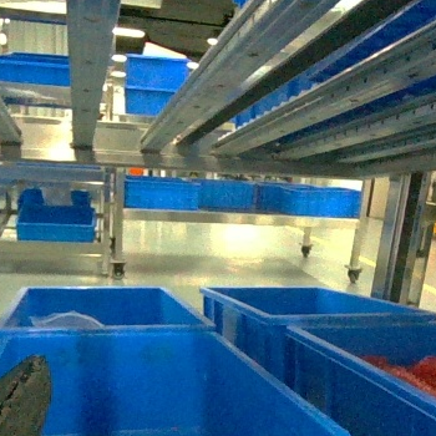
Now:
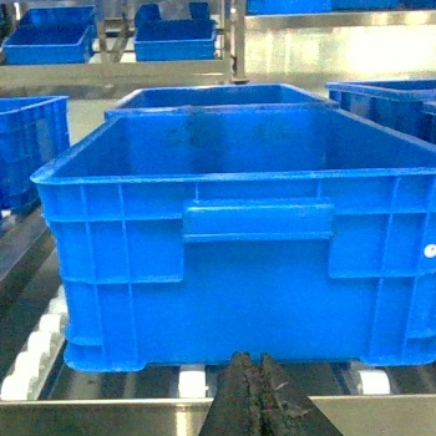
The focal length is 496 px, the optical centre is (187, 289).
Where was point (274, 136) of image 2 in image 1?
[159, 354]
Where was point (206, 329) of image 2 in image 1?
out of view
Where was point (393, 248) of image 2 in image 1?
out of view
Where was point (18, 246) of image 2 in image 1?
out of view
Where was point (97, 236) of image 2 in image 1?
out of view
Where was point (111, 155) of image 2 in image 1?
out of view
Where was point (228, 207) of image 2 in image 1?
out of view
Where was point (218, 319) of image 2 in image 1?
out of view
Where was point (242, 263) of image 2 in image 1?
out of view
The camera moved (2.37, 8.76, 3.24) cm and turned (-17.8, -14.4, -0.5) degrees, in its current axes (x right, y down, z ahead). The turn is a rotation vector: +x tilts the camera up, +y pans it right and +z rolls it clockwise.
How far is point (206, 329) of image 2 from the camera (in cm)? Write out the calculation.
Match in image 1: out of view, so can't triangulate
Estimated depth: about 39.5 cm
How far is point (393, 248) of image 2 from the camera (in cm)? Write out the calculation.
Match in image 1: out of view, so can't triangulate
Estimated depth: about 36.4 cm
